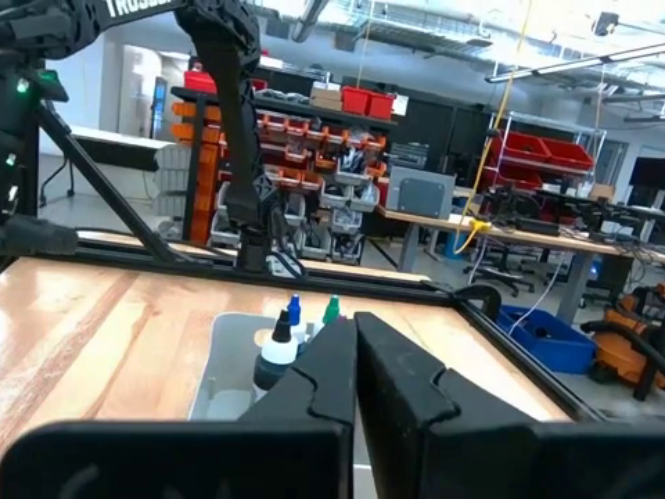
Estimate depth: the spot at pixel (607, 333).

~261cm

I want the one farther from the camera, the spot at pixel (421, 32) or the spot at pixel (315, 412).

the spot at pixel (421, 32)

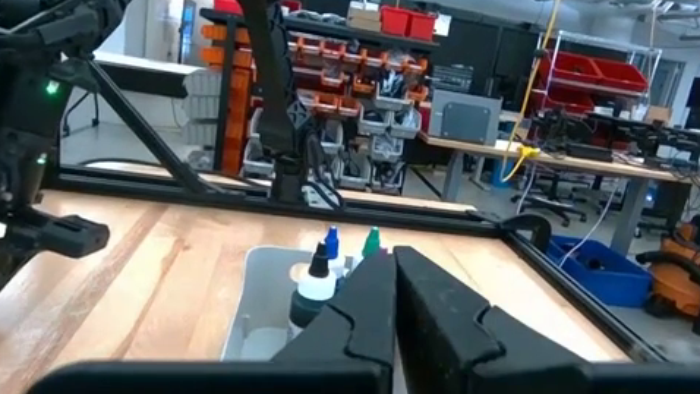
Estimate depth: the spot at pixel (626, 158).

~269cm

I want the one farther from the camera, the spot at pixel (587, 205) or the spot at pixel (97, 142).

the spot at pixel (587, 205)

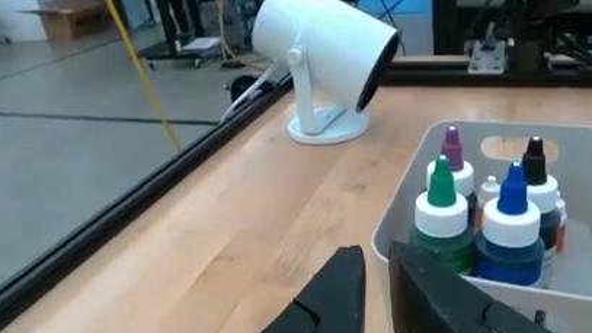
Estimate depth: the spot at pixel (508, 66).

~67cm

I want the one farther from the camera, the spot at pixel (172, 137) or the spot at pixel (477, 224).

the spot at pixel (172, 137)

